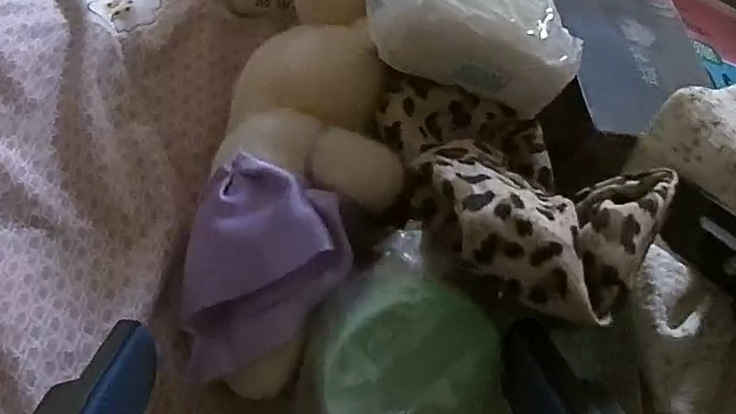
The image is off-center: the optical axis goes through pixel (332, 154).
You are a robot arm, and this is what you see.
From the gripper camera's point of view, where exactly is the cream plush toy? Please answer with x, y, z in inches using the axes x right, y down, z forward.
[-0.2, -0.9, 5.0]
